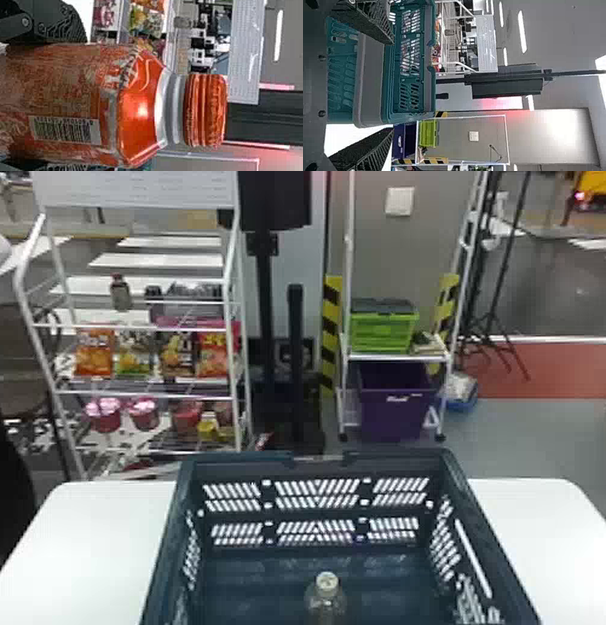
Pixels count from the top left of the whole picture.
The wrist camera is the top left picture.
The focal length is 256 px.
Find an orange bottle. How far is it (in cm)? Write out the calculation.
Position in the image: (57, 100)
Opposite edges: (95, 163), (98, 45)
Size in pixels = √((98 - 95)² + (163 - 45)²) = 118 px
Real size ≈ 6.2 cm
Depth = focal length · real size / size in pixels = 256 · 6.2 / 118 = 13.5 cm
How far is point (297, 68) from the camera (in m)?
4.491
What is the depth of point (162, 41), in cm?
160.5
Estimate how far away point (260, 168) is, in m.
2.209
